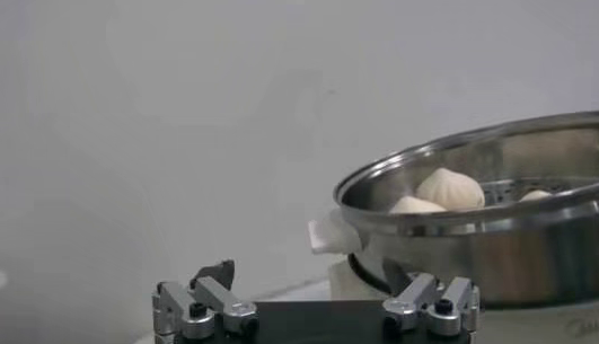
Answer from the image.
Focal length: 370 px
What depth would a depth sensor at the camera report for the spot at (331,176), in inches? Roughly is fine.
26 inches
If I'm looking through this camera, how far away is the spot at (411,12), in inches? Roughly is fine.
25 inches
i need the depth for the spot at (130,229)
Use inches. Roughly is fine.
25 inches
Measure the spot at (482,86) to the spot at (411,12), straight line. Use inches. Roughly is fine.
7 inches
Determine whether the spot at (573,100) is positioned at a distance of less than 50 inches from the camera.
yes
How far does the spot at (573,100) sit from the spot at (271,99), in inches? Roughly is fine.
22 inches
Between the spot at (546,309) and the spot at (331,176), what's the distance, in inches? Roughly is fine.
18 inches
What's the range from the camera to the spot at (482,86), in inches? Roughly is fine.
26 inches
